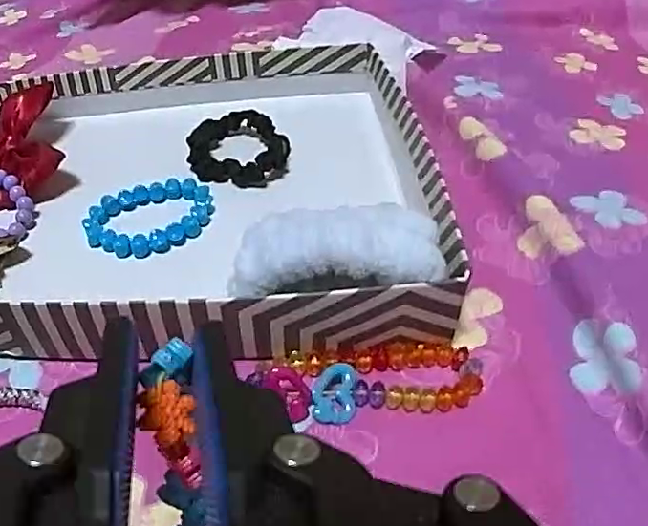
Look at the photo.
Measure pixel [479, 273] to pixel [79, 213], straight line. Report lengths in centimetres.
It's about 21.4 centimetres.
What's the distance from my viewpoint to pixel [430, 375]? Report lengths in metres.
Estimated at 0.228 metres.
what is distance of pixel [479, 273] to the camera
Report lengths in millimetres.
The depth is 269 millimetres.
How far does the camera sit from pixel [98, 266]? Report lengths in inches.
About 10.7 inches from the camera.
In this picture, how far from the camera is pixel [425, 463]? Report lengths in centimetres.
It's about 19.9 centimetres away.
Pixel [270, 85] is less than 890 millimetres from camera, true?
Yes.
